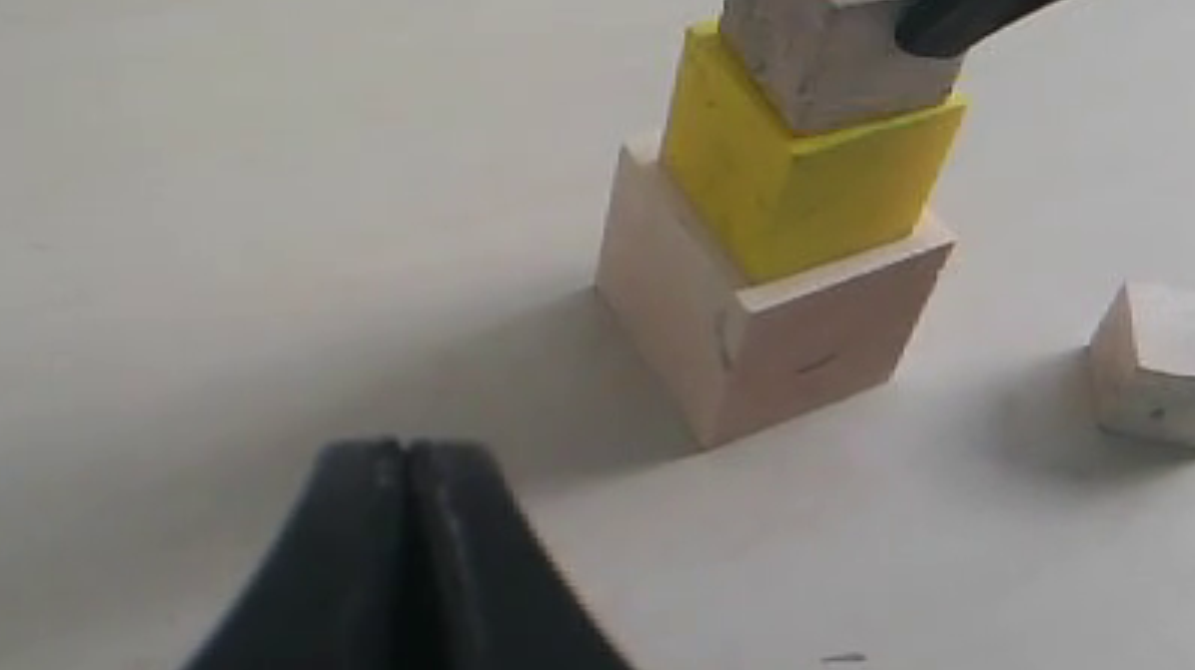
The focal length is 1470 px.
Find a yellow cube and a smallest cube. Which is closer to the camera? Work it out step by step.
Yellow cube: at (791, 202), depth ≈ 43.2 cm
Smallest cube: at (1172, 353), depth ≈ 49.7 cm
Compare the depths: 43.2 < 49.7
Answer: yellow cube
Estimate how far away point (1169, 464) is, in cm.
51.0
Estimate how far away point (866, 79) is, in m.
0.406
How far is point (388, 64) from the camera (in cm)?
63.7
